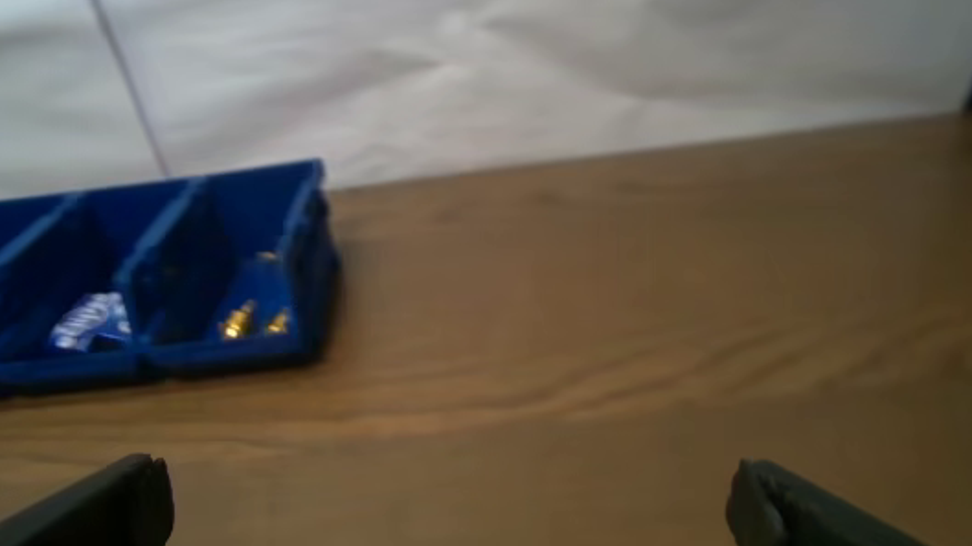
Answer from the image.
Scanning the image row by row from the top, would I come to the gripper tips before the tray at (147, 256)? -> no
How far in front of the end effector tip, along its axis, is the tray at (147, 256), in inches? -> 10.0
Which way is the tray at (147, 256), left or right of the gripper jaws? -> left
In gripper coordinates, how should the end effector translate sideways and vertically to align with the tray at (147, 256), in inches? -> 7.6 to the left and 3.5 down
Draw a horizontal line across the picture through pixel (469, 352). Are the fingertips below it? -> yes
